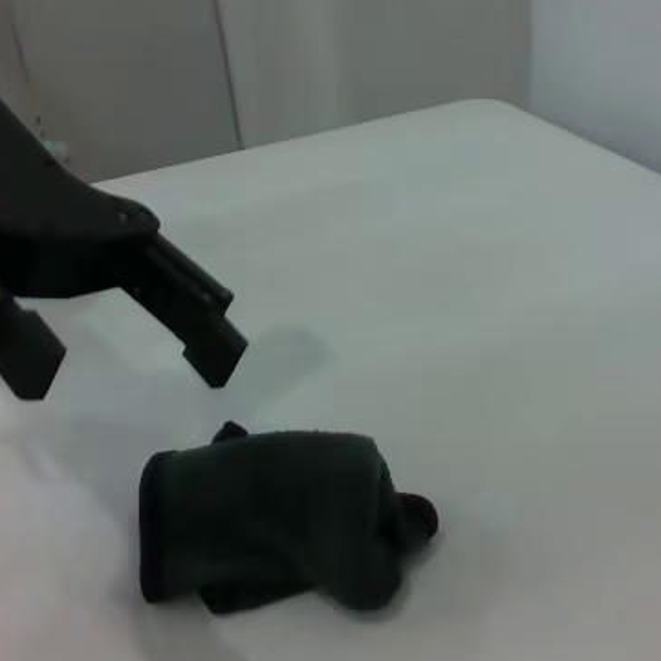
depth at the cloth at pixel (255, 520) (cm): 39.8
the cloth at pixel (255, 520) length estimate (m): 0.111
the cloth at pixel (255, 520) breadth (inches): 2.3
